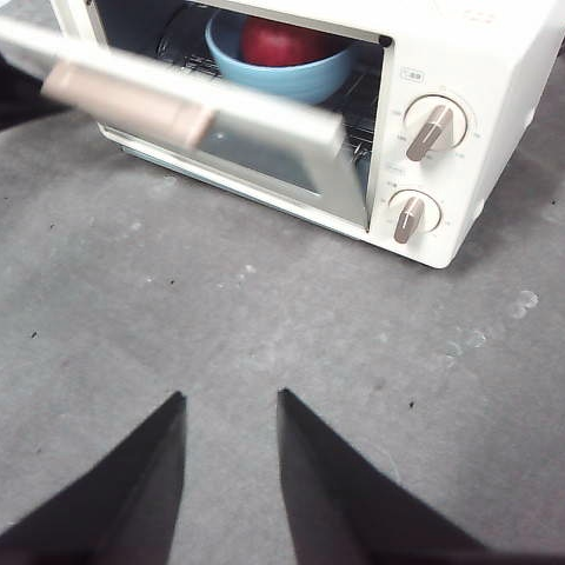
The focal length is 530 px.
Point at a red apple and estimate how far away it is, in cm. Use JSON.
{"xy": [285, 42], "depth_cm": 37.7}
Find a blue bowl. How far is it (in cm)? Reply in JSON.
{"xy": [283, 73], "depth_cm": 37.3}
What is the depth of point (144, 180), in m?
0.54
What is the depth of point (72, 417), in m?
0.39
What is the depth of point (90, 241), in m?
0.50
